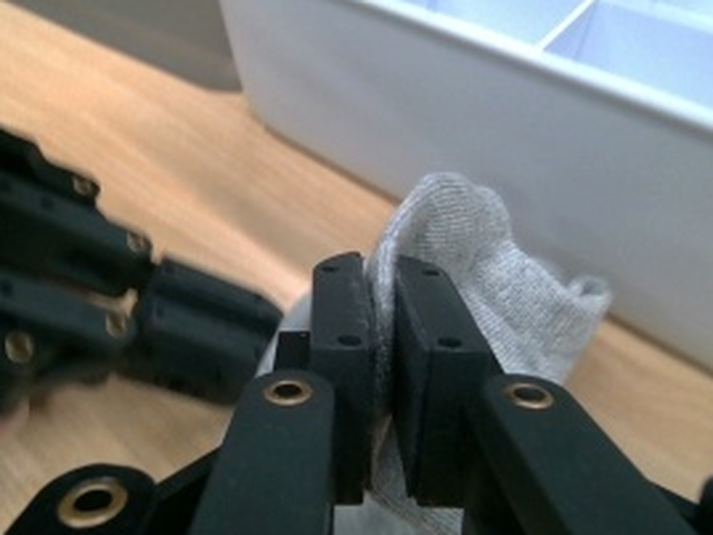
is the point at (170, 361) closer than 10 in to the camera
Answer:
Yep.
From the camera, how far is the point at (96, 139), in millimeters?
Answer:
About 246 mm.
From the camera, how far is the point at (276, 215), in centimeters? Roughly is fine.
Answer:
Maybe 21 cm.
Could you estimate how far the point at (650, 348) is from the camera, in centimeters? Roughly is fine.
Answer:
18 cm.
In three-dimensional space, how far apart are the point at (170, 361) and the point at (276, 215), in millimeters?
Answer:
I'd say 88 mm.
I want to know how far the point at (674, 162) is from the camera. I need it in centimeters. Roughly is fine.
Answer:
It's roughly 13 cm from the lens.
